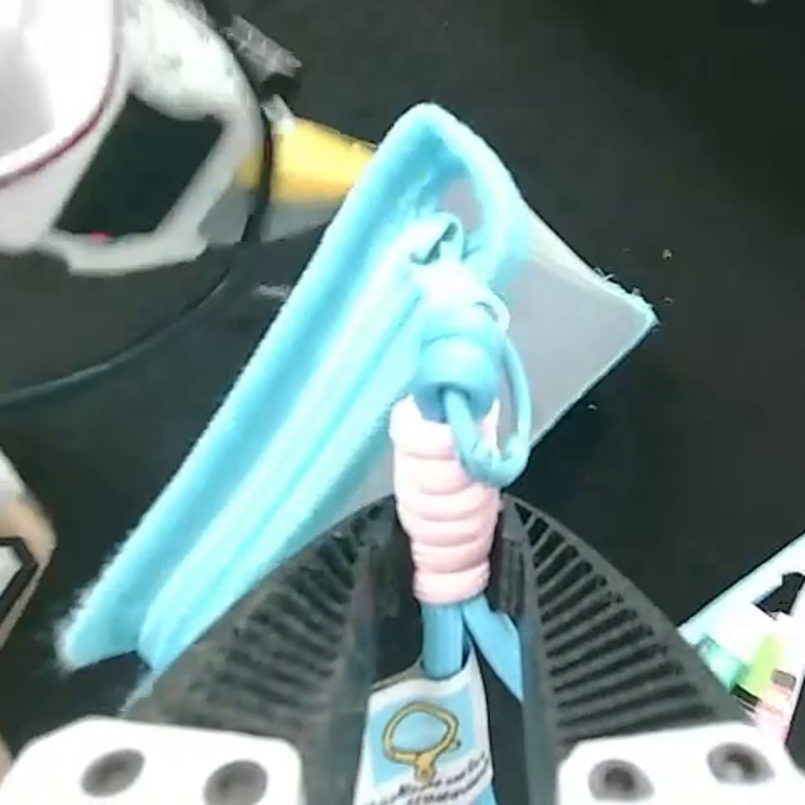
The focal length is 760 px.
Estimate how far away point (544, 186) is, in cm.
36.3
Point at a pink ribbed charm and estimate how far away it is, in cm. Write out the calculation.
Pixel: (446, 512)
Edge pixels: (397, 503), (499, 495)
Size in the image = √((499 − 397)² + (503 − 495)²) = 102 px
True size ≈ 1.6 cm
Distance = focal length × true size ÷ size in the image = 760 × 1.6 ÷ 102 = 11.9 cm
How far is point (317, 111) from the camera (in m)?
0.348
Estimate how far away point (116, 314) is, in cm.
31.8
